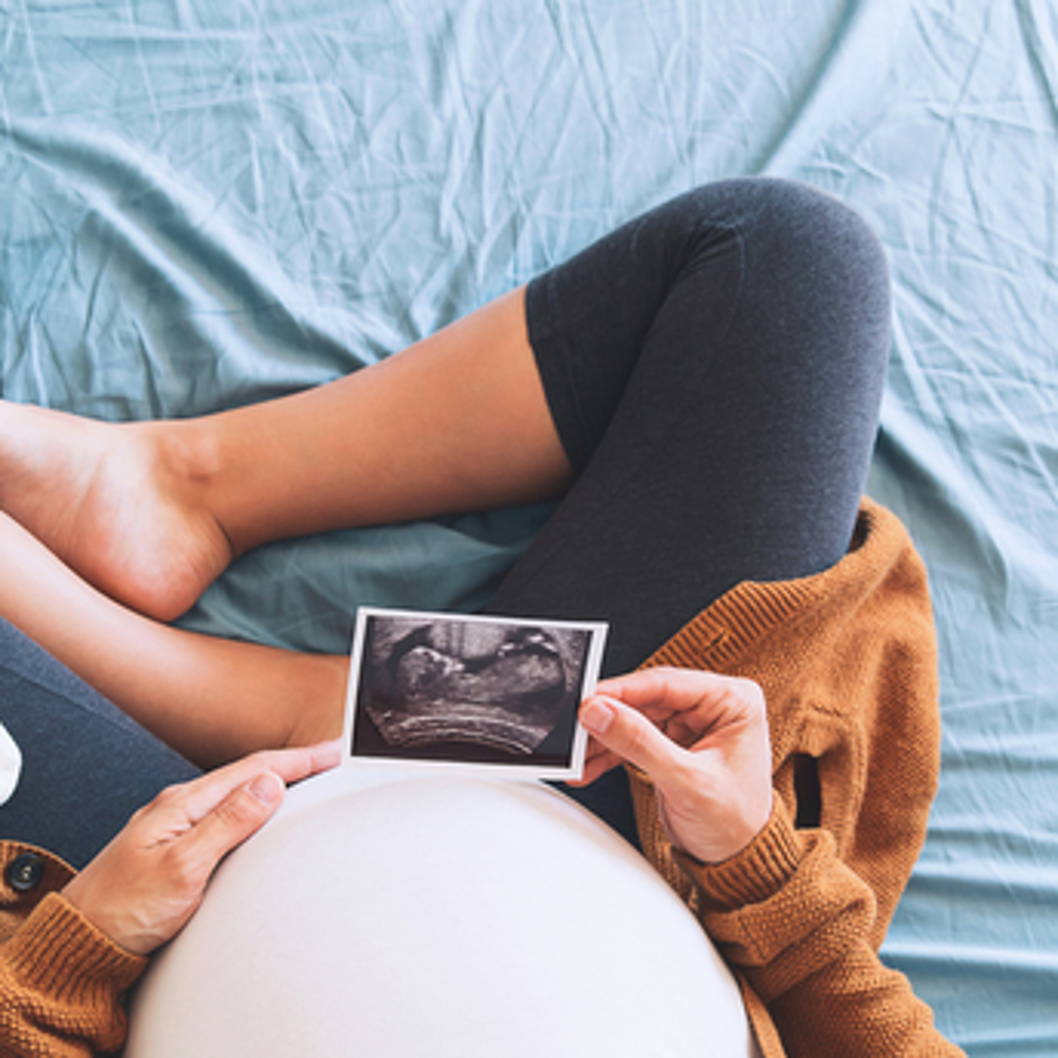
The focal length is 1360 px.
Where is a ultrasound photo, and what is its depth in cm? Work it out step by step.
Position in the image: (472, 690)
Opposite edges: (352, 687), (588, 693)
Size in pixels = √((588 - 352)² + (693 - 687)²) = 236 px
Physical size ≈ 9.8 cm
Depth = focal length × physical size / size in pixels = 1360 × 9.8 / 236 = 56.5 cm
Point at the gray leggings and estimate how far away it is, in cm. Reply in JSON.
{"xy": [638, 542], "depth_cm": 67.7}
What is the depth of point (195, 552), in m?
0.766
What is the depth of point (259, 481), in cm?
76.7
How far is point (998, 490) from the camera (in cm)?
83.5
